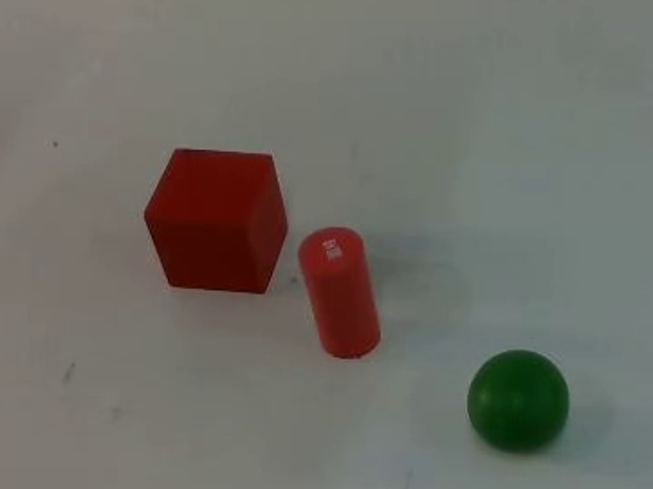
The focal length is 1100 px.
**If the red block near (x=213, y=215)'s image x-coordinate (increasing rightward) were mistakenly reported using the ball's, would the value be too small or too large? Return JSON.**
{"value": "too large"}

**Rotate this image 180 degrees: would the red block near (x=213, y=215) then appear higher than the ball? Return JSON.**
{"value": "no"}

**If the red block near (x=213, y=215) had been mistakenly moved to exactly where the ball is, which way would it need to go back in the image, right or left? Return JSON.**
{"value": "left"}

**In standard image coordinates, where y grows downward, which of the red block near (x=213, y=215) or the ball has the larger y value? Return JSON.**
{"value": "the ball"}

